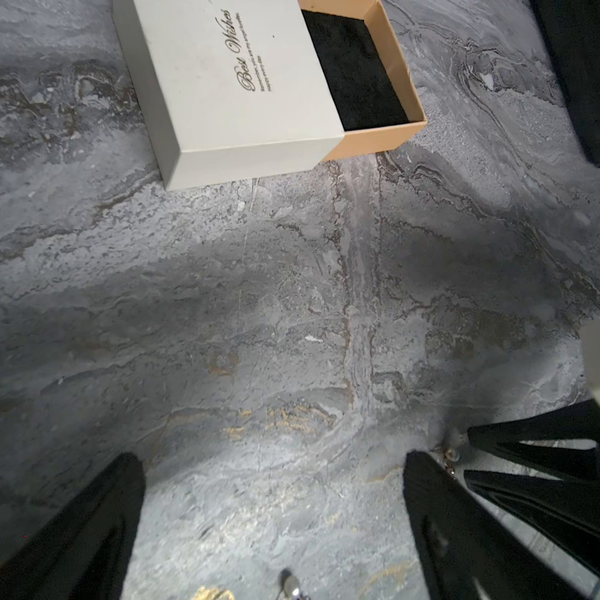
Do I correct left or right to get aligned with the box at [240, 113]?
left
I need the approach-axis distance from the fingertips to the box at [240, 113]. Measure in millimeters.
106
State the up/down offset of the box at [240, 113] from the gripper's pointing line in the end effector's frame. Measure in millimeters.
up 84
